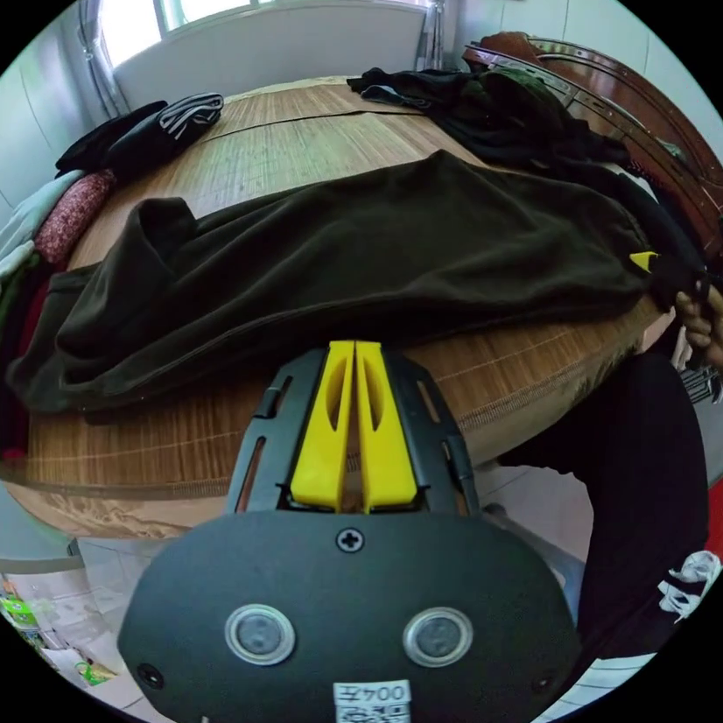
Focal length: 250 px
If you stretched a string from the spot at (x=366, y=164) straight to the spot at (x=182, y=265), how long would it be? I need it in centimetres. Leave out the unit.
34.9
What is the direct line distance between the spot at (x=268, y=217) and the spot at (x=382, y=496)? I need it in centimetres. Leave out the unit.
30.9
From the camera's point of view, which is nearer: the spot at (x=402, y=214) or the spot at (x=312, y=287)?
spot at (x=312, y=287)
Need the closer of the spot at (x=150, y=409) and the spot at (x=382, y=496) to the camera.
spot at (x=382, y=496)
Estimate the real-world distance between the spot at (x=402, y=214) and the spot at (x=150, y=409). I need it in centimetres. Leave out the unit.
37.1
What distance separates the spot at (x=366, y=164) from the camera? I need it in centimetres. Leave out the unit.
35.8
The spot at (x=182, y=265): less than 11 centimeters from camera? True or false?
False.
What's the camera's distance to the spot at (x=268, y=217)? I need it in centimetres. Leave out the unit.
25.6
